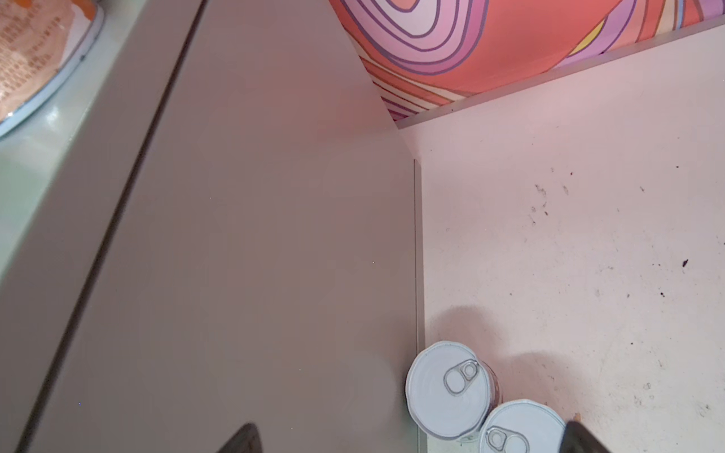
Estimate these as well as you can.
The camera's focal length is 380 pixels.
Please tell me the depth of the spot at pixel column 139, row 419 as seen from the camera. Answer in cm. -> 13.4 cm
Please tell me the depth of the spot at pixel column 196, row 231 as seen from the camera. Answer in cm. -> 16.8 cm
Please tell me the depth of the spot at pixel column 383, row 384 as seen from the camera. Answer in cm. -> 30.9 cm
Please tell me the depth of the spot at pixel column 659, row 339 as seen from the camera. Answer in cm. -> 30.8 cm
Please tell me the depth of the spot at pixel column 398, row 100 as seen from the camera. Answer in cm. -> 58.2 cm
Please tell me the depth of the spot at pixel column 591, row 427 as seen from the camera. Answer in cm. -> 30.6 cm
